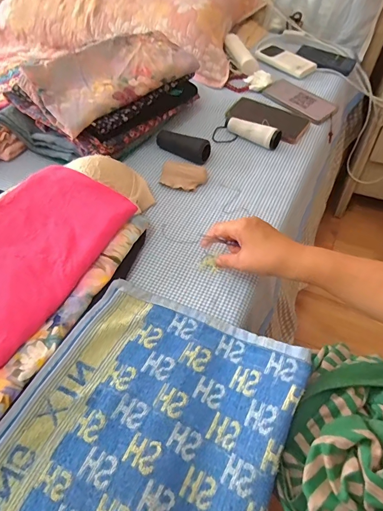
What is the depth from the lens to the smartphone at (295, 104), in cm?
76.0
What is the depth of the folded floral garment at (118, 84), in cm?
63.6
